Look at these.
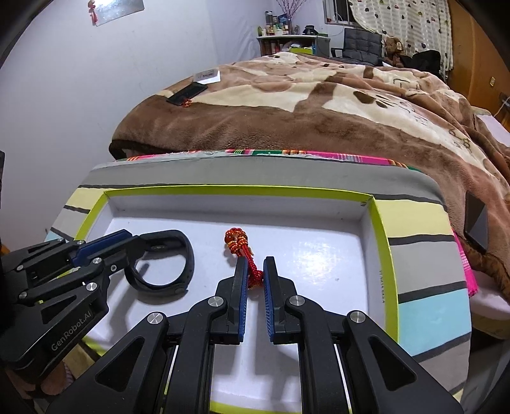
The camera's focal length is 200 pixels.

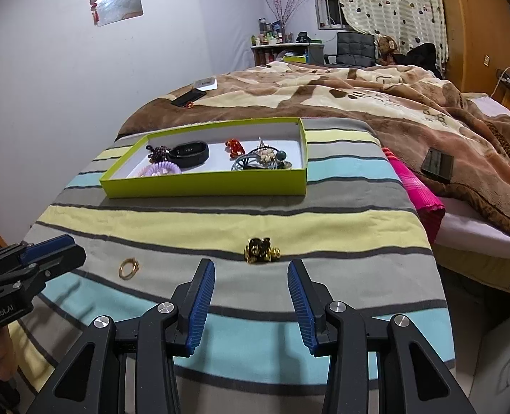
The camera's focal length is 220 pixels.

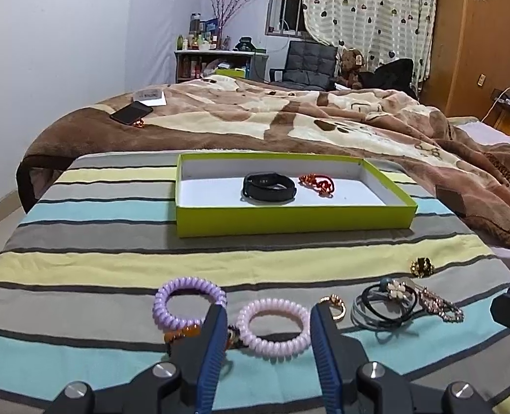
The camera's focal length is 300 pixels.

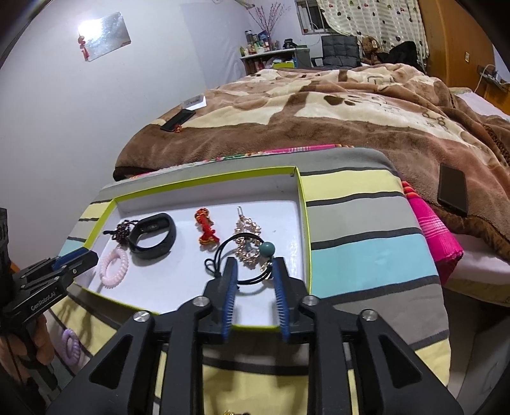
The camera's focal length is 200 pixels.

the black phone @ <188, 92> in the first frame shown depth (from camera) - 0.615 m
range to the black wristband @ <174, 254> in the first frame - 0.156 m
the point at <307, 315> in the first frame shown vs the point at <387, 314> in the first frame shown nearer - the point at <307, 315> in the first frame shown
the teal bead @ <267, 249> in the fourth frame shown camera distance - 0.155 m
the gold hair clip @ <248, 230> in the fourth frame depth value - 0.180 m
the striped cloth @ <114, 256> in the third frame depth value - 0.251 m
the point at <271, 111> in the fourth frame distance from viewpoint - 0.588 m
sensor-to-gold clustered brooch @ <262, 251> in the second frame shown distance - 0.170 m
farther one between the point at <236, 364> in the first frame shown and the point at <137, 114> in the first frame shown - the point at <137, 114> in the first frame shown
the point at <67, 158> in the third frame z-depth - 0.689 m
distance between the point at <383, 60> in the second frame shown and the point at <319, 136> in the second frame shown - 2.272 m
